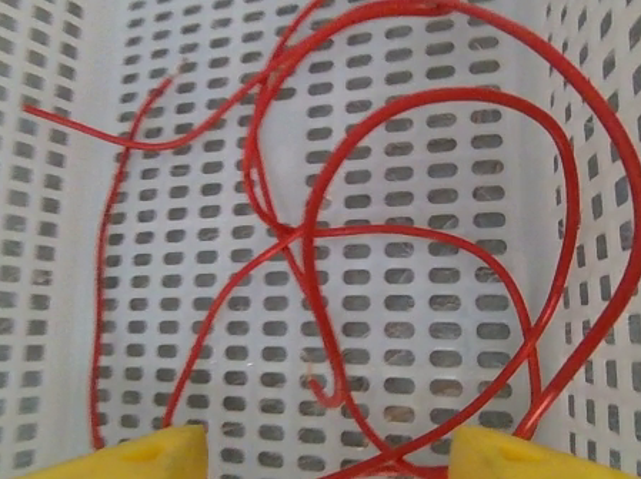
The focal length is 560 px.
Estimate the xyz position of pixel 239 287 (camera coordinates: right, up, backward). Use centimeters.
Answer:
(-3.2, -1.9, -21.9)

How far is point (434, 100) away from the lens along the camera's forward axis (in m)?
0.199

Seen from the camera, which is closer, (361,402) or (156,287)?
(361,402)

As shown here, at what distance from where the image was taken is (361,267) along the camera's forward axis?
0.203 metres

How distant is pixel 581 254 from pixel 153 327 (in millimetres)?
163

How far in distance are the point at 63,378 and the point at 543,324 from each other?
0.190 meters

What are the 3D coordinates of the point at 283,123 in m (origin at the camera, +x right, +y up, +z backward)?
(-0.015, 0.047, -0.226)

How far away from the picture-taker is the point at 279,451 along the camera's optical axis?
0.658 feet

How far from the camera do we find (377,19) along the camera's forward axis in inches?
8.63

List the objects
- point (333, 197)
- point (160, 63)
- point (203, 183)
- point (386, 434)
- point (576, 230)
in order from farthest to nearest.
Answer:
1. point (160, 63)
2. point (203, 183)
3. point (333, 197)
4. point (386, 434)
5. point (576, 230)

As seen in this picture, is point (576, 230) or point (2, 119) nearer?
point (576, 230)

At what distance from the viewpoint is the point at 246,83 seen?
236 mm

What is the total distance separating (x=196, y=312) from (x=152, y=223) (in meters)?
0.046

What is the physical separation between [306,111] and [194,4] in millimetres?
81

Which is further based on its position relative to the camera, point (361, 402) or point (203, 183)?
point (203, 183)

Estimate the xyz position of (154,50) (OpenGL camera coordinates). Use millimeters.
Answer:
(-76, 87, -257)

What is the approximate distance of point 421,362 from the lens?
189mm

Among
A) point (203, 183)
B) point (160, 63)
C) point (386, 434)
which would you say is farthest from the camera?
point (160, 63)

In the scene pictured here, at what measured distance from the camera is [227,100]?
23.1cm

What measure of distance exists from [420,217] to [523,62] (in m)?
0.066

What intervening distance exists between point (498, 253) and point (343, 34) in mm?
107

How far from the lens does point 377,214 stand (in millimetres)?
205

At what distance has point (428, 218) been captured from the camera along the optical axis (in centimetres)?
19.8
